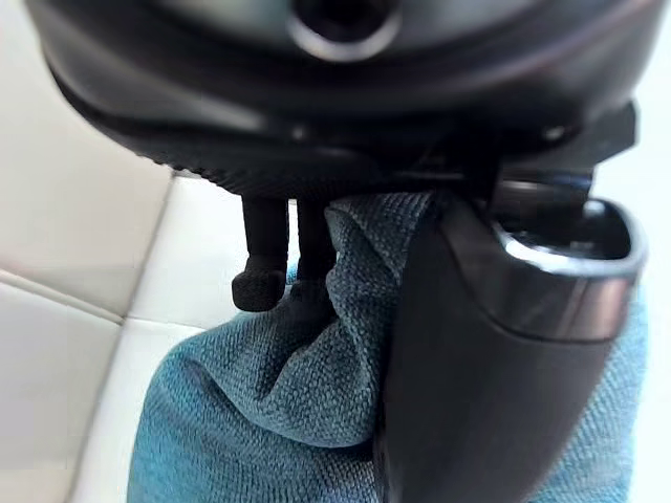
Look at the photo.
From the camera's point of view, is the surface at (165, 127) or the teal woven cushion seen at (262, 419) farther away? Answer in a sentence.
The teal woven cushion seen at (262, 419) is more distant.
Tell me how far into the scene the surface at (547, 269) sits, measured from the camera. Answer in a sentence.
Its depth is about 4.1 centimeters.
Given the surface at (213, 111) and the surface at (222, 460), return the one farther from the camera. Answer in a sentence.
I'd go with the surface at (222, 460).
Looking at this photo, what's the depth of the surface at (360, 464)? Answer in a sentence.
I'd say 7.3 centimeters.
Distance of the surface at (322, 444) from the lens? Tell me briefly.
7.0 centimeters, roughly.
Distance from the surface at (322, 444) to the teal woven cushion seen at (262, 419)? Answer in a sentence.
The distance is about 1.5 centimeters.
